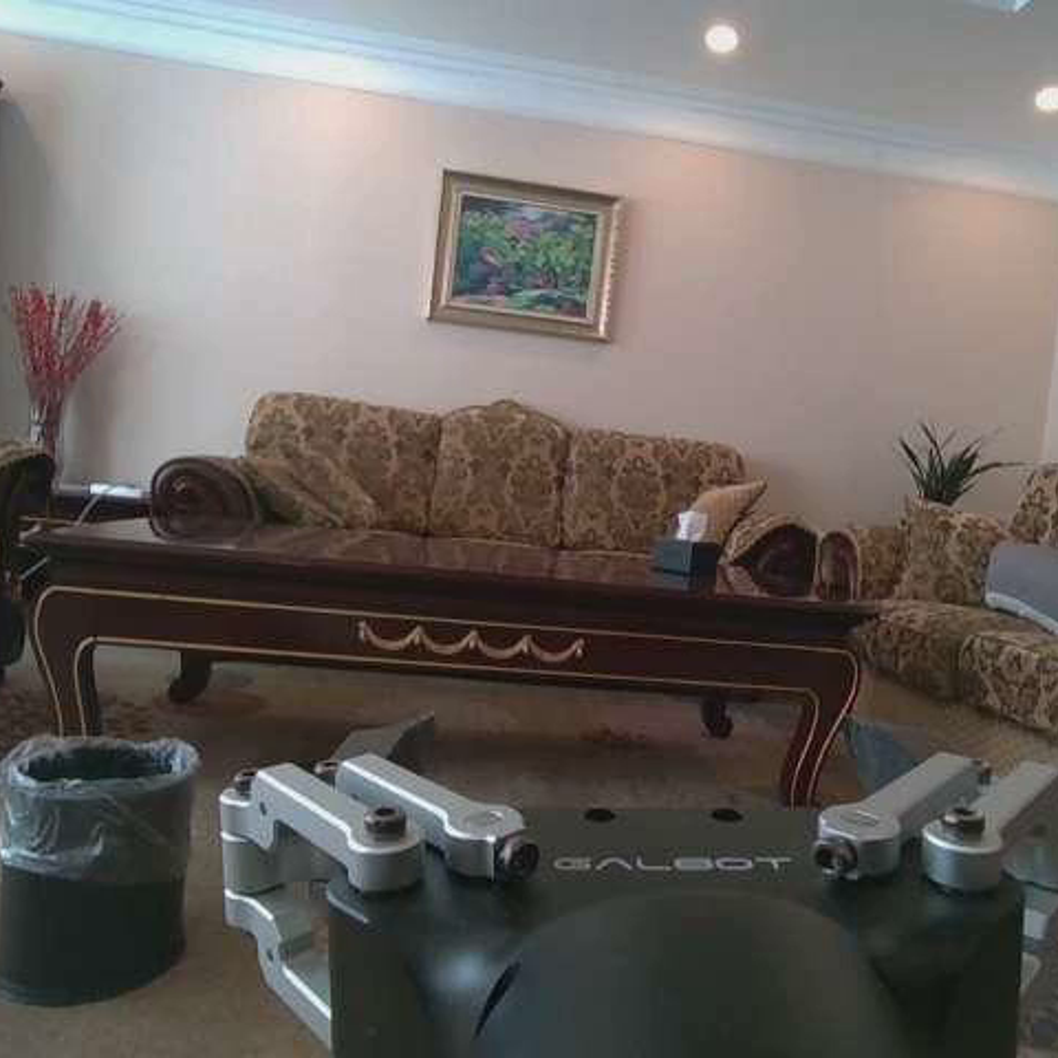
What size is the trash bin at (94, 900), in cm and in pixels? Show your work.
True size ≈ 34.7 cm
Opposite edges: (91, 1000), (100, 738)
Size in the image = sqrt((100 - 91)^2 + (1000 - 738)^2) = 262 px
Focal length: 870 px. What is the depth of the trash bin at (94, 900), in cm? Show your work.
Depth = focal length * true size / size in the image = 870 * 34.7 / 262 = 115.2 cm
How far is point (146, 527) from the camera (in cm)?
192.0
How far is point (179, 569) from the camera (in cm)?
166.6
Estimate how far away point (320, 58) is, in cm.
367.2
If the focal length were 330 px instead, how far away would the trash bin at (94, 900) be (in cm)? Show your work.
Depth = focal length * true size / size in the image = 330 * 34.7 / 262 = 43.7 cm
